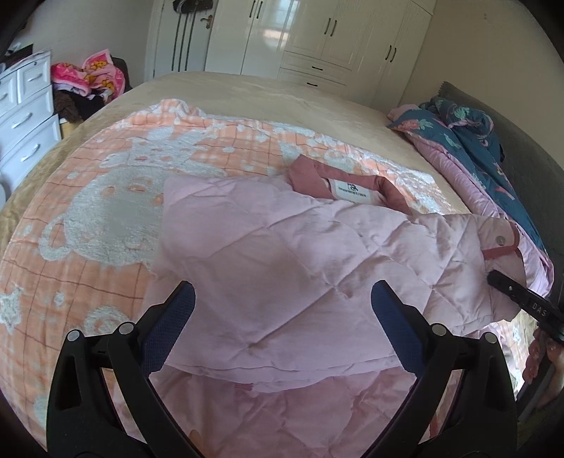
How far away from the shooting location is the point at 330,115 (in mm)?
828

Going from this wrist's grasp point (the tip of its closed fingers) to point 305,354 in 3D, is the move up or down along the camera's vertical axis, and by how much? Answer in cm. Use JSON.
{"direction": "down", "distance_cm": 5.0}

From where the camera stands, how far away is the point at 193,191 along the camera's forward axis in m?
0.195

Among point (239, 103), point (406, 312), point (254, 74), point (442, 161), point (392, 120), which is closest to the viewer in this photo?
point (406, 312)

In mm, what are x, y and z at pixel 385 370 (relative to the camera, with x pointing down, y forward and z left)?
(142, 159, -101)

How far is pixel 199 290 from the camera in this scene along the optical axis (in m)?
0.137

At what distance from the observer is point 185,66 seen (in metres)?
2.030

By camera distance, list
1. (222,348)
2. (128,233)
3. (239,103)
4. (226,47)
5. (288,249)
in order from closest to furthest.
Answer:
(222,348)
(288,249)
(128,233)
(239,103)
(226,47)

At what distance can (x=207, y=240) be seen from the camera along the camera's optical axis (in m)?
0.163

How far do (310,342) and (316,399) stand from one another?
63mm

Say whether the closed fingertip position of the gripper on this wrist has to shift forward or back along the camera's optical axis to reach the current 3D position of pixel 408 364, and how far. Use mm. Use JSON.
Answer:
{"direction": "back", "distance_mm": 72}

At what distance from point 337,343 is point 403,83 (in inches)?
118.72

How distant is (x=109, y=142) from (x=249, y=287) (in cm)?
42.9

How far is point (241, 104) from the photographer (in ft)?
2.123

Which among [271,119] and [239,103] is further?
[239,103]

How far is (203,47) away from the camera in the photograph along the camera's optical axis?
1860 mm

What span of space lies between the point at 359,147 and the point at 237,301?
0.622 m

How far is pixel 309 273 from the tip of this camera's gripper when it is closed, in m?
0.037

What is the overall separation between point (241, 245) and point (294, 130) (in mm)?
427

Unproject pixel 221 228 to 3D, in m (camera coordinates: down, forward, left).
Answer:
(0.003, 0.172, 0.049)

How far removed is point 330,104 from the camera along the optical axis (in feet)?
3.402

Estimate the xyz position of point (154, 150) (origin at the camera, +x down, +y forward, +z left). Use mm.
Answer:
(-136, 333, 235)

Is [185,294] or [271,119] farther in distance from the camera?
[271,119]

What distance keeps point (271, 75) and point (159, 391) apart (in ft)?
8.171

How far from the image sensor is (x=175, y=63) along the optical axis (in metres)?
1.976

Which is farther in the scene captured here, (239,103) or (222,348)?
(239,103)

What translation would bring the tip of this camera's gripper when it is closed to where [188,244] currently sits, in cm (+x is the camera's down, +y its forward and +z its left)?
(-1.9, 2.8, 7.3)
